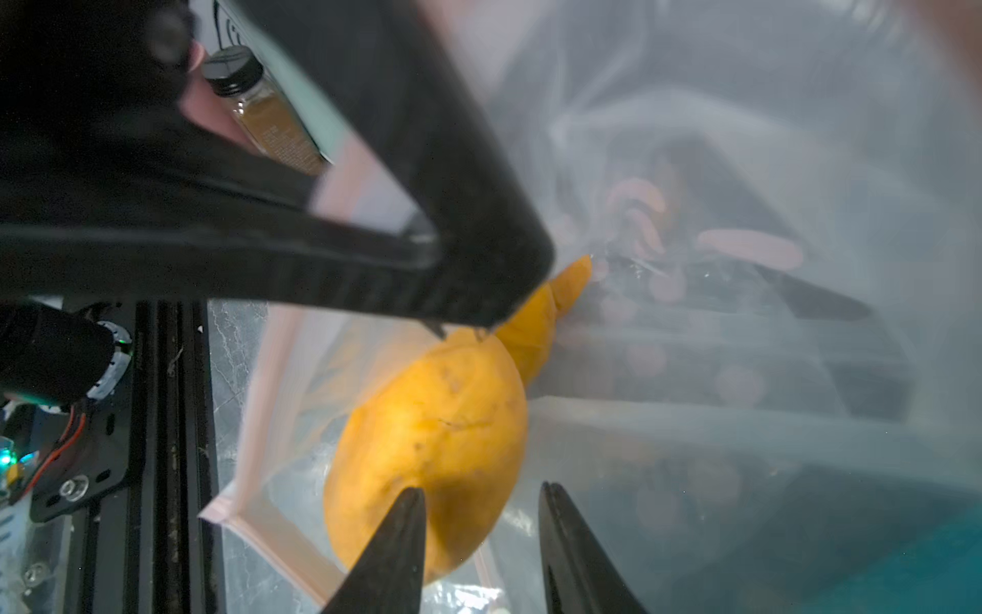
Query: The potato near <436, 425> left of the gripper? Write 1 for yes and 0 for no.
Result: 1
